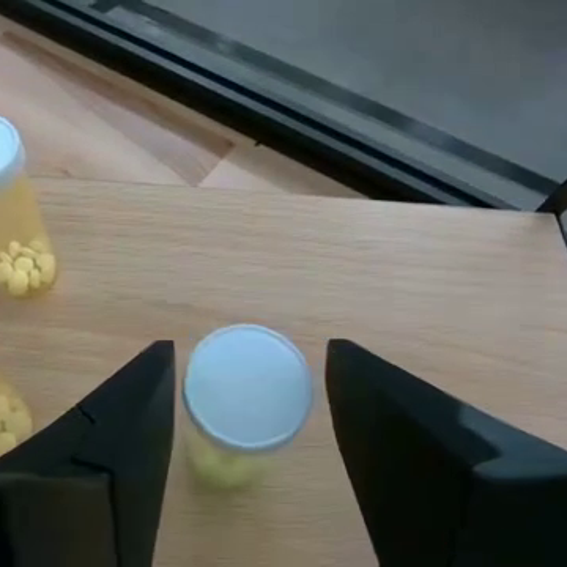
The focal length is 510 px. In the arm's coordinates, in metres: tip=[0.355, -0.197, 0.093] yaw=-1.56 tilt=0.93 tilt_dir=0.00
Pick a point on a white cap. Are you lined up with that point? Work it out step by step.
White cap: at (246, 388)
Spot straight below the gripper: (262, 366)
Error right in the image ≈ -0.004 m
Error up in the image ≈ -0.006 m
Image right, in the arm's axes = (cos(yaw), sin(yaw)) = (cos(-1.56), sin(-1.56)) = (0.011, -1.000)
Image up, in the arm's axes = (-sin(yaw), cos(yaw)) = (1.000, 0.011)
Move = error right * image right + error up * image up = -0.004 * (0.011, -1.000) + (-0.006) * (1.000, 0.011) = (-0.006, 0.004) m
Target = tip + move = (0.355, -0.197) + (-0.006, 0.004) = (0.349, -0.193) m
Length of the move = sqrt((-0.006)^2 + 0.004^2) = 0.007 m
Lined up (within 0.02 m)? 0.007 < 0.02, so yes
